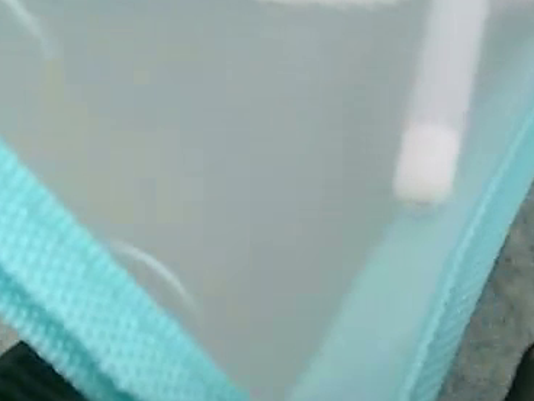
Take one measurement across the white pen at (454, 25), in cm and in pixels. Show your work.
Actual size ≈ 1.5 cm
Opposite edges: (427, 20), (483, 31)
Size in pixels = √((483 - 427)² + (31 - 20)²) = 57 px
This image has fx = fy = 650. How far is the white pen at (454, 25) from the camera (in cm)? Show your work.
Distance = focal length · actual size / size in pixels = 650 · 1.5 / 57 = 17.1 cm
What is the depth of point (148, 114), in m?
0.158
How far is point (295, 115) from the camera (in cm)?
16.7
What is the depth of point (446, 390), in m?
0.192
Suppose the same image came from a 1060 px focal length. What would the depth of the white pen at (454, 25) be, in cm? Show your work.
Distance = focal length · actual size / size in pixels = 1060 · 1.5 / 57 = 27.9 cm
